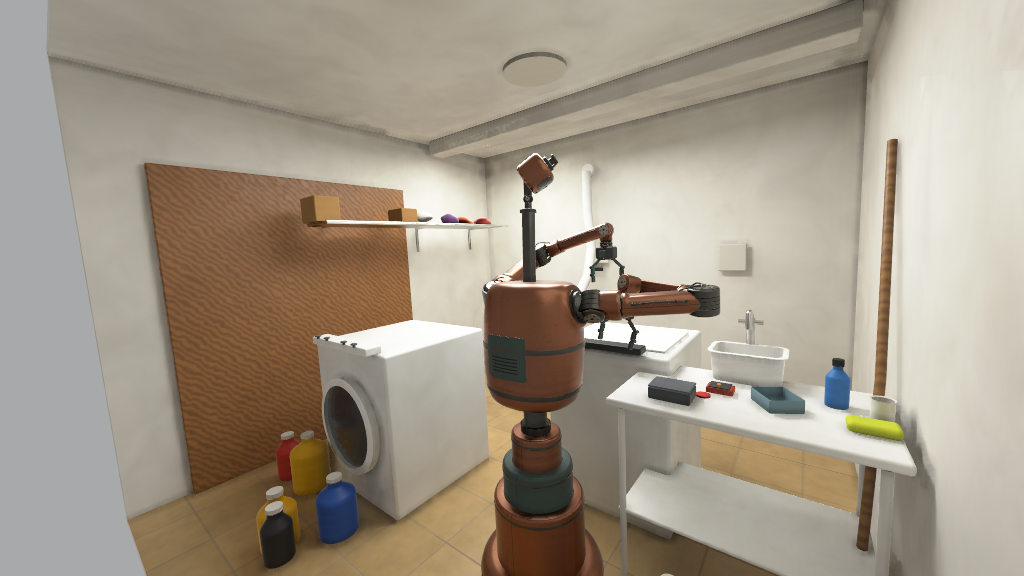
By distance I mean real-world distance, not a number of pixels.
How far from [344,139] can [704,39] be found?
2.73 metres

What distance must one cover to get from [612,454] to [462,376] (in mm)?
1019

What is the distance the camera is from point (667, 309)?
50.15 inches

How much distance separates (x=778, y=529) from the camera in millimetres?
1454

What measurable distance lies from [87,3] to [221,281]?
1489 millimetres

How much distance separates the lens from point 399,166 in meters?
3.60

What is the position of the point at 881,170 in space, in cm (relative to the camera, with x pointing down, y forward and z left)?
(-58.6, 185.5, -184.2)

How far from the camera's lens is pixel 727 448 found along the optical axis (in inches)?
104.27

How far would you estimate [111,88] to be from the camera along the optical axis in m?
2.11

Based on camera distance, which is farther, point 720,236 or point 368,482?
point 720,236

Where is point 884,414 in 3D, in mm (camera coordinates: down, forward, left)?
(412, 1211, -1212)

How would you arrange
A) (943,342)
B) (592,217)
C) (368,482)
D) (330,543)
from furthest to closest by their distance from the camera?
(592,217) > (368,482) > (330,543) > (943,342)

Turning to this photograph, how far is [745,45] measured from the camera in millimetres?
2068

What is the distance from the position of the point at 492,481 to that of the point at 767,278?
100.47 inches

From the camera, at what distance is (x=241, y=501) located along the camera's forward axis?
2.33 meters

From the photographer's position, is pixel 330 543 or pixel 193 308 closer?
pixel 330 543

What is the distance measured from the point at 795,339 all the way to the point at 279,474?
3.85 m

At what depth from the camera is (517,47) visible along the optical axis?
6.801 ft

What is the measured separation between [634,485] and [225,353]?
267.8cm

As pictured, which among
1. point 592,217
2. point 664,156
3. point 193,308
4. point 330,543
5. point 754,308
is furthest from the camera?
point 592,217

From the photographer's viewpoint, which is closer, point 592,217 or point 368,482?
point 368,482

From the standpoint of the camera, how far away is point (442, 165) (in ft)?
13.21

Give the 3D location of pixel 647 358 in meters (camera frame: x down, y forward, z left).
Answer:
(0.345, 1.821, -0.663)
